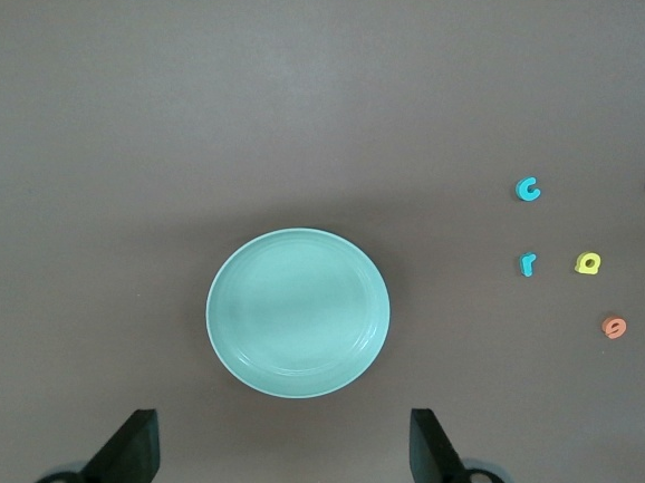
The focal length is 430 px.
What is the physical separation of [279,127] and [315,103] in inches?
1.70

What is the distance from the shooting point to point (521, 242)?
491mm

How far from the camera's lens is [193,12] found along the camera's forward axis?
0.408m

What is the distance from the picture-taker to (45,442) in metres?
0.492

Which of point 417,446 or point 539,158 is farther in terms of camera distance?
point 539,158

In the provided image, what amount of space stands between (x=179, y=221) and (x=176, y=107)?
11.4cm

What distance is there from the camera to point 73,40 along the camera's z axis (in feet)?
1.323

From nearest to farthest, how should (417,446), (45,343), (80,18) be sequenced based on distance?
(417,446), (80,18), (45,343)

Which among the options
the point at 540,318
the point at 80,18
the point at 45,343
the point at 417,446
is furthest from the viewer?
the point at 540,318

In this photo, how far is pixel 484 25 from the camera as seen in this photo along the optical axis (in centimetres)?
43.5

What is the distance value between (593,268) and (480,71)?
0.849 ft

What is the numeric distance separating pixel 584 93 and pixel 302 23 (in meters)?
0.300

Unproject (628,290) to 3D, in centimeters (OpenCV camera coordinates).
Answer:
(36.5, 5.9, 51.8)

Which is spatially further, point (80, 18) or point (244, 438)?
point (244, 438)

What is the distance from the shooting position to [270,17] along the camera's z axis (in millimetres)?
415

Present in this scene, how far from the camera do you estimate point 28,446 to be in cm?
49.1

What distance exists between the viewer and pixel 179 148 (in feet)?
1.424

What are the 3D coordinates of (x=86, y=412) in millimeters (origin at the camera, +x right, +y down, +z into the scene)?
(-276, 199, 488)

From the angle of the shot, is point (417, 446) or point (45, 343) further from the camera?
point (45, 343)

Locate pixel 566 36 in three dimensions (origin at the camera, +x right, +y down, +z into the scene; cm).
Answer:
(24.5, -20.7, 44.5)

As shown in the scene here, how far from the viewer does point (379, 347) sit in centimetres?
47.6

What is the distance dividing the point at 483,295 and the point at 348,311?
6.26 inches

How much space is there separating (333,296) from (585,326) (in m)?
0.312
